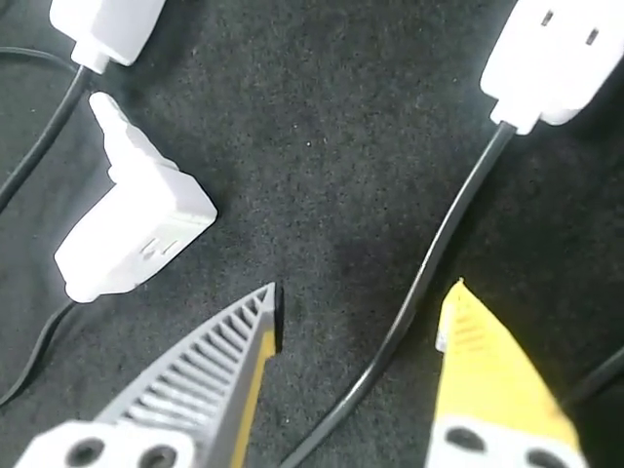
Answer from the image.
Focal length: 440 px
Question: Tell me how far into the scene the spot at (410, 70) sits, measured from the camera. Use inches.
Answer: The spot at (410, 70) lies at roughly 5.8 inches from the camera.

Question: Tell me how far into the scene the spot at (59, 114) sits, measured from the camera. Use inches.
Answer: The spot at (59, 114) lies at roughly 6.7 inches from the camera.

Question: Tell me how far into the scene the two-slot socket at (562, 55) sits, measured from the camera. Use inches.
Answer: The two-slot socket at (562, 55) lies at roughly 4.5 inches from the camera.

